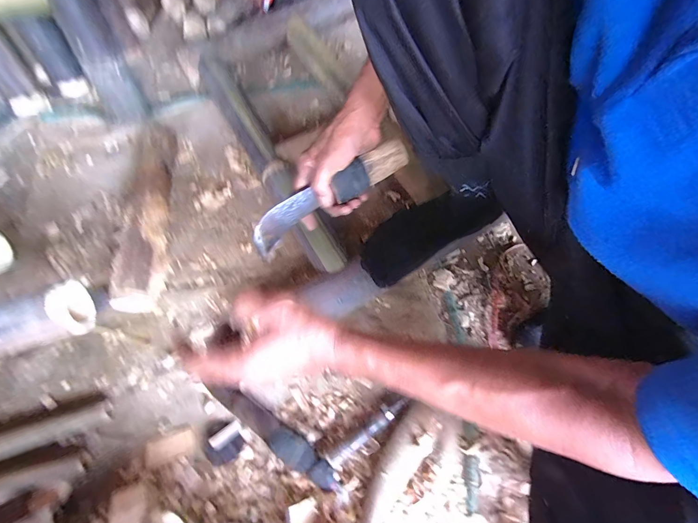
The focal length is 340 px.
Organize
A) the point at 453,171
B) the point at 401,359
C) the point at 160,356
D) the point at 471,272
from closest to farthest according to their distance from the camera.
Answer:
the point at 401,359 → the point at 453,171 → the point at 160,356 → the point at 471,272

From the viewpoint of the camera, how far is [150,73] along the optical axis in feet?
2.649

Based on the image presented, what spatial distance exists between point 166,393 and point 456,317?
0.476 meters

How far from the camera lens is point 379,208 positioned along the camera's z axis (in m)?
0.643

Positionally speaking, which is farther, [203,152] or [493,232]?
[203,152]

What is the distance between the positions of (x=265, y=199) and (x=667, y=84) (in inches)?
22.86

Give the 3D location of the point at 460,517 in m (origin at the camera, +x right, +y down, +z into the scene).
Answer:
(0.149, 0.342, 0.449)

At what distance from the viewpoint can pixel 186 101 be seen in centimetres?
73.3

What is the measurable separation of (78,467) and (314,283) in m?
0.408

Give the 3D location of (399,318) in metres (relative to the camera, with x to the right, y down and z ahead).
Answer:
(0.084, 0.095, 0.561)

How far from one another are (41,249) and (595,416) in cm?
81.6

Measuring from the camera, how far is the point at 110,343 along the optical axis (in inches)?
21.80

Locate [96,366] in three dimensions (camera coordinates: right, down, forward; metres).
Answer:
(-0.393, 0.163, 0.525)

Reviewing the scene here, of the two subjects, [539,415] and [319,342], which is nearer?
[539,415]

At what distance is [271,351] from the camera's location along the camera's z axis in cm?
30.5

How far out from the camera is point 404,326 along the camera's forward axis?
1.801 ft

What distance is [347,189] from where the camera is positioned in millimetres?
435

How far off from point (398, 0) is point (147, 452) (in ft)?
2.000

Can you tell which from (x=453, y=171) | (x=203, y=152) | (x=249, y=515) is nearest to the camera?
(x=453, y=171)

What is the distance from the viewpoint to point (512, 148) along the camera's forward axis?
0.291m

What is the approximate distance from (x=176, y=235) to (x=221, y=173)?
0.153m

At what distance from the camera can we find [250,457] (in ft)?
1.582

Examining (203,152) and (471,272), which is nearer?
(471,272)
